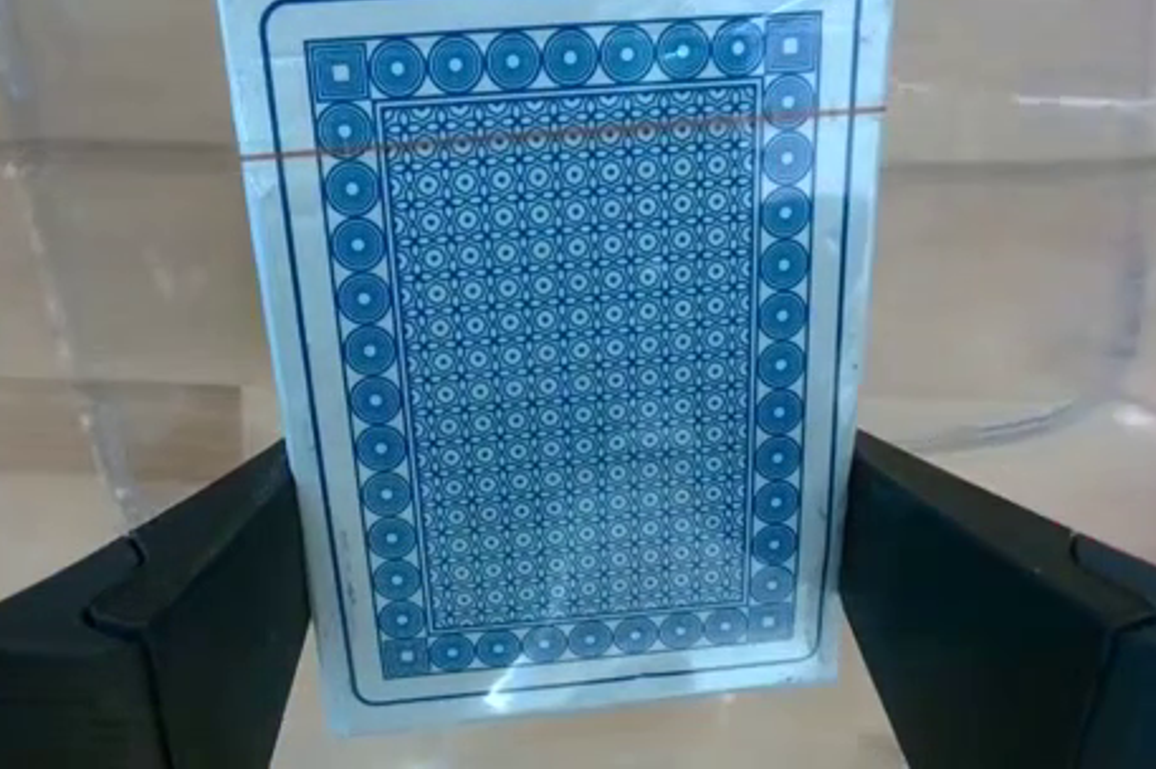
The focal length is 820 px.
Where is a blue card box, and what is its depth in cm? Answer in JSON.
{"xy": [565, 327], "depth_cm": 8.3}
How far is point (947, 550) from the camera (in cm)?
7.7
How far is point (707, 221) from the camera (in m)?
0.081
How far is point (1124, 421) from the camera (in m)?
0.184
